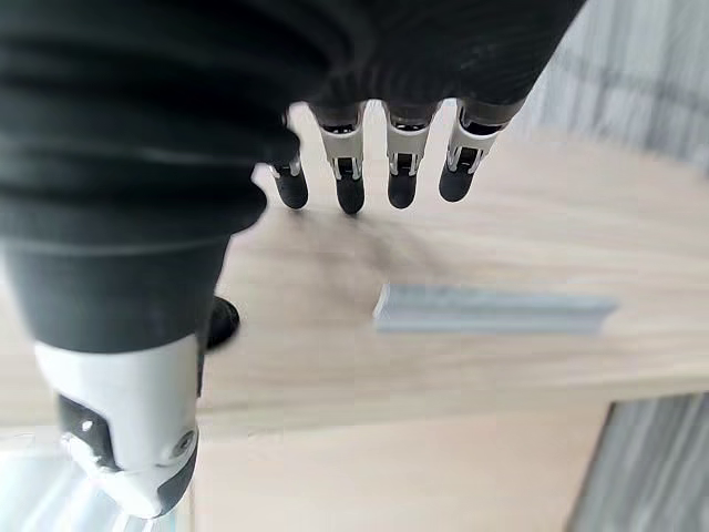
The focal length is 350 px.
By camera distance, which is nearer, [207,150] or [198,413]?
[207,150]

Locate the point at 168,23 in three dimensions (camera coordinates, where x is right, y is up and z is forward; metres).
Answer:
(-0.017, 0.026, 0.036)

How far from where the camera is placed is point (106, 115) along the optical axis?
0.04m

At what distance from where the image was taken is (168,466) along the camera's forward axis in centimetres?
6.6

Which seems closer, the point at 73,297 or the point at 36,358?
the point at 73,297

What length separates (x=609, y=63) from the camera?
70.7 centimetres

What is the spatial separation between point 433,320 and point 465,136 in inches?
2.40

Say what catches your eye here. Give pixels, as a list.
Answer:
- grey metal bar handle (492, 310)

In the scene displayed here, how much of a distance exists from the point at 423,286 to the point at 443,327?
0.02 metres

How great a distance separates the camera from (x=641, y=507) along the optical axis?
643 mm

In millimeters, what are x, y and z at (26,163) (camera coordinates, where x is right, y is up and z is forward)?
(-33, 13, 37)

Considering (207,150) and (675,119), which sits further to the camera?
(675,119)

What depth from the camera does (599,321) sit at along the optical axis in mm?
122

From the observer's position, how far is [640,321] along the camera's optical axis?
0.13 m

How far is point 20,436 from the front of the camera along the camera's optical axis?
9.3 centimetres

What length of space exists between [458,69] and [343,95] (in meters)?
0.02

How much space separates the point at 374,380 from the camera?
0.309ft
